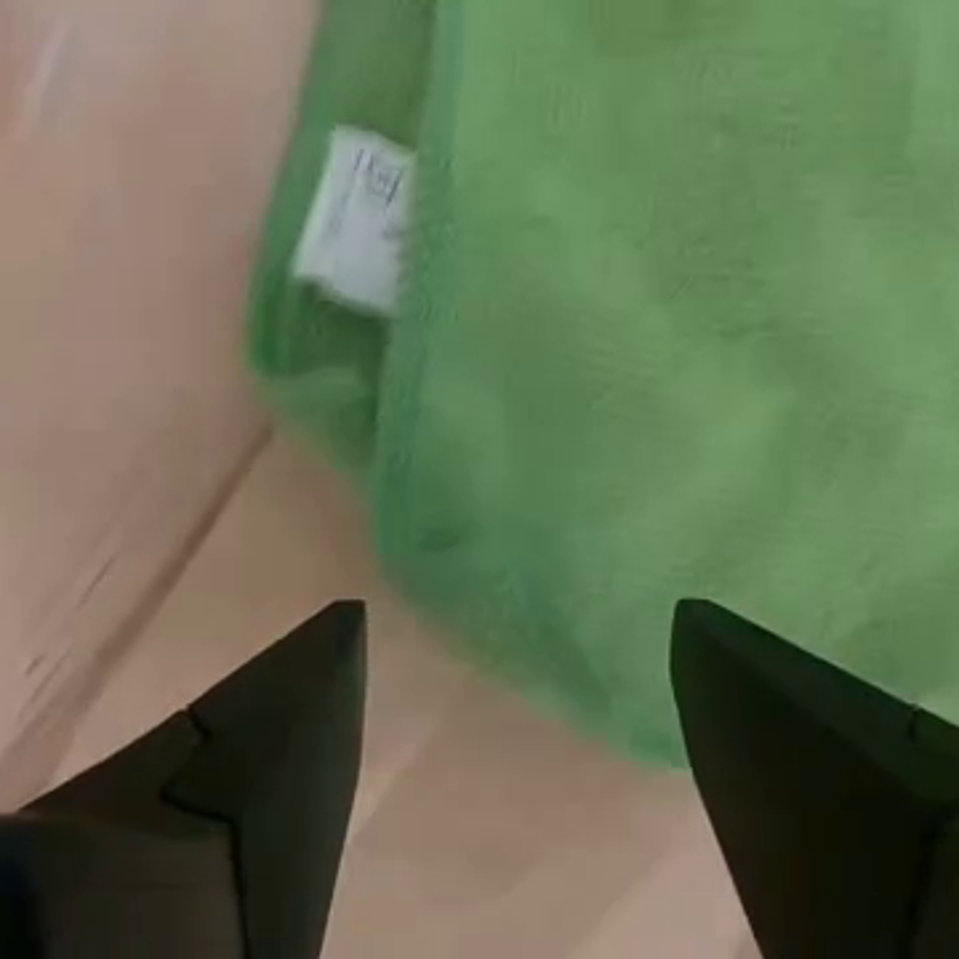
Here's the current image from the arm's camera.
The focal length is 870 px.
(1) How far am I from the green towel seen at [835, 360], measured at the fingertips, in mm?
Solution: 65 millimetres in a straight line.
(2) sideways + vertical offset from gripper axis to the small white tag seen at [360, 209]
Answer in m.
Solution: Move the gripper 0.023 metres left and 0.049 metres up.
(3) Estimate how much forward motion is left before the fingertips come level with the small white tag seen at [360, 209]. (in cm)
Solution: Still 2.9 centimetres.
